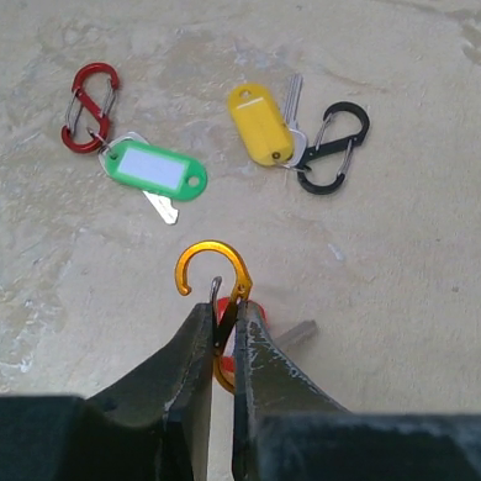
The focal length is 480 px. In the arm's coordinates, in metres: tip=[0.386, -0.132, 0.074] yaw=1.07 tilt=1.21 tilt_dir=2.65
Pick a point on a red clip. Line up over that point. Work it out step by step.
Red clip: at (95, 68)
Going straight down, the gripper lands at: (237, 343)
Error right in the picture: about -0.074 m
Error up in the picture: about 0.137 m
Picture right, in the arm's axes = (cos(yaw), sin(yaw)) = (cos(1.07), sin(1.07)) = (0.480, 0.877)
Picture up, in the arm's axes = (-sin(yaw), cos(yaw)) = (-0.877, 0.480)
Move = error right * picture right + error up * picture up = -0.074 * (0.480, 0.877) + 0.137 * (-0.877, 0.480) = (-0.156, 0.001) m
Goal = tip + move = (0.386, -0.132) + (-0.156, 0.001) = (0.230, -0.131) m
Length of the move = sqrt((-0.156)^2 + 0.001^2) = 0.156 m
Lined up to begin with (within 0.02 m)? 0.156 >= 0.02, so no
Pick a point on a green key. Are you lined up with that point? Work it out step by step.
Green key: at (144, 167)
Going straight down, the gripper lands at: (237, 343)
Error right in the picture: about -0.044 m
Error up in the picture: about 0.081 m
Picture right, in the arm's axes = (cos(yaw), sin(yaw)) = (cos(1.07), sin(1.07)) = (0.480, 0.877)
Picture up, in the arm's axes = (-sin(yaw), cos(yaw)) = (-0.877, 0.480)
Move = error right * picture right + error up * picture up = -0.044 * (0.480, 0.877) + 0.081 * (-0.877, 0.480) = (-0.092, 0.000) m
Goal = tip + move = (0.386, -0.132) + (-0.092, 0.000) = (0.294, -0.132) m
Length of the move = sqrt((-0.092)^2 + 0.000^2) = 0.092 m
Lined up (within 0.02 m)? 0.092 >= 0.02, so no
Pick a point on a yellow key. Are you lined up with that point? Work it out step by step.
Yellow key: at (268, 139)
Going straight down, the gripper lands at: (237, 343)
Error right in the picture: about 0.014 m
Error up in the picture: about 0.093 m
Picture right, in the arm's axes = (cos(yaw), sin(yaw)) = (cos(1.07), sin(1.07)) = (0.480, 0.877)
Picture up, in the arm's axes = (-sin(yaw), cos(yaw)) = (-0.877, 0.480)
Move = error right * picture right + error up * picture up = 0.014 * (0.480, 0.877) + 0.093 * (-0.877, 0.480) = (-0.075, 0.057) m
Goal = tip + move = (0.386, -0.132) + (-0.075, 0.057) = (0.311, -0.075) m
Length of the move = sqrt((-0.075)^2 + 0.057^2) = 0.094 m
Lined up (within 0.02 m)? 0.094 >= 0.02, so no
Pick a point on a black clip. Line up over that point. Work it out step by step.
Black clip: at (344, 143)
Going straight down, the gripper lands at: (237, 343)
Error right in the picture: about 0.050 m
Error up in the picture: about 0.091 m
Picture right, in the arm's axes = (cos(yaw), sin(yaw)) = (cos(1.07), sin(1.07)) = (0.480, 0.877)
Picture up, in the arm's axes = (-sin(yaw), cos(yaw)) = (-0.877, 0.480)
Move = error right * picture right + error up * picture up = 0.050 * (0.480, 0.877) + 0.091 * (-0.877, 0.480) = (-0.056, 0.088) m
Goal = tip + move = (0.386, -0.132) + (-0.056, 0.088) = (0.330, -0.044) m
Length of the move = sqrt((-0.056)^2 + 0.088^2) = 0.104 m
Lined up to begin with (within 0.02 m)? 0.104 >= 0.02, so no
